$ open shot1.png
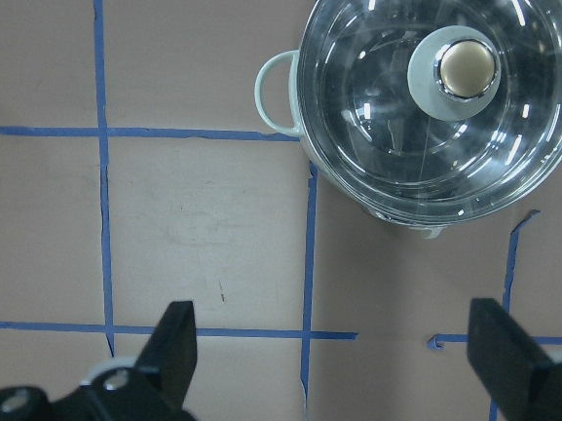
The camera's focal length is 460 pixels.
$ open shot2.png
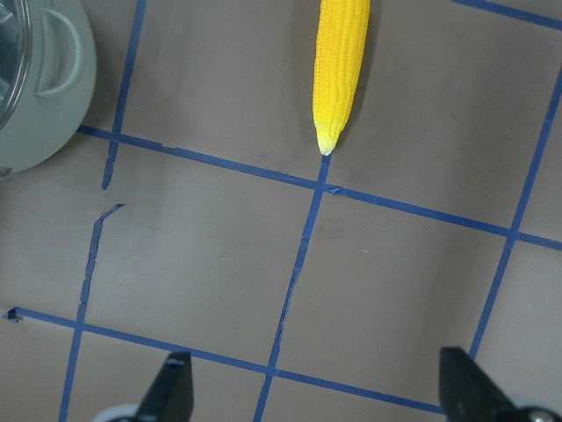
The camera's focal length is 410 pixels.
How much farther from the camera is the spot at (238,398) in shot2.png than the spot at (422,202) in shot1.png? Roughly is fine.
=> 124 mm
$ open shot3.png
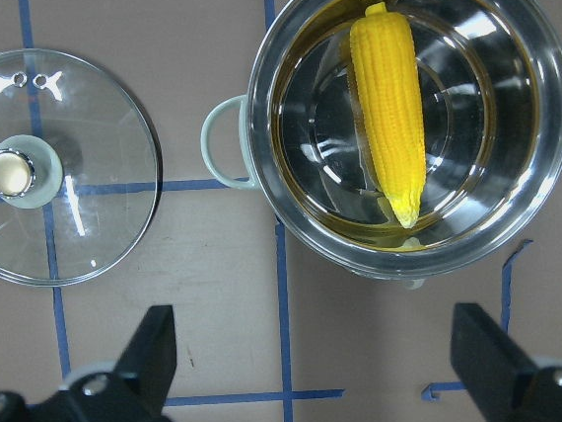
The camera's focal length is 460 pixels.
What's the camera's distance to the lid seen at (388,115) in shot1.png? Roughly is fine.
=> Approx. 448 mm
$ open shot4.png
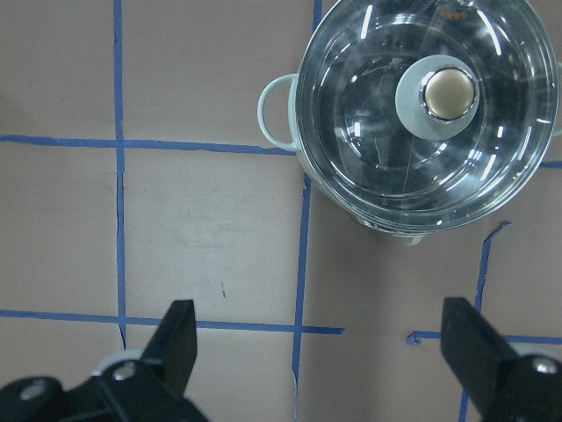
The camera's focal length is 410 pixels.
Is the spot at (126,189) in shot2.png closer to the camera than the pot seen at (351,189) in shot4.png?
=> Nope
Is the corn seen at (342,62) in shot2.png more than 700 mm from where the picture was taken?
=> Nope
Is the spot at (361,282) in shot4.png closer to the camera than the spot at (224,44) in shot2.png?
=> Nope
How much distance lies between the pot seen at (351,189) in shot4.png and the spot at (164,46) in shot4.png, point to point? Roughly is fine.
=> Approx. 288 mm
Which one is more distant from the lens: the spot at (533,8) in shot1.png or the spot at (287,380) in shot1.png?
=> The spot at (287,380) in shot1.png
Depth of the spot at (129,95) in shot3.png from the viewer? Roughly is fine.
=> Approx. 455 mm
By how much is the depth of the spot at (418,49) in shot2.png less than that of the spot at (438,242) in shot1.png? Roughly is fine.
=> 73 mm
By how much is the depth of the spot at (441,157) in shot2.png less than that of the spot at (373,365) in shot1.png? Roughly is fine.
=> 86 mm
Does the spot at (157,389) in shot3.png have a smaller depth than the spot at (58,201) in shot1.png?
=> Yep
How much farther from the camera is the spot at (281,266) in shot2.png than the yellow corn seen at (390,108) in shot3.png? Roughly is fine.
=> 119 mm
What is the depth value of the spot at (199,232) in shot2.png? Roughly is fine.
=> Approx. 485 mm
